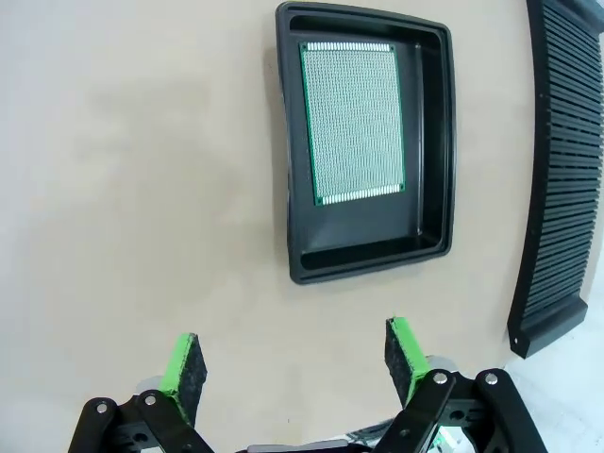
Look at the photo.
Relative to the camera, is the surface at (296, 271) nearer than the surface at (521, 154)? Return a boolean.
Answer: True
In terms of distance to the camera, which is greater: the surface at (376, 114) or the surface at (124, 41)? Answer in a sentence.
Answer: Between the surface at (376, 114) and the surface at (124, 41), the object deeper in the scene is the surface at (376, 114).
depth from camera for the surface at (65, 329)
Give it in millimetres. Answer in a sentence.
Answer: Looking through the camera, the surface at (65, 329) is about 214 millimetres away.
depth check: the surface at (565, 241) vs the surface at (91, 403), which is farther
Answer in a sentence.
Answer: Comparing the surface at (565, 241) with the surface at (91, 403), the object at greater depth is the surface at (565, 241).
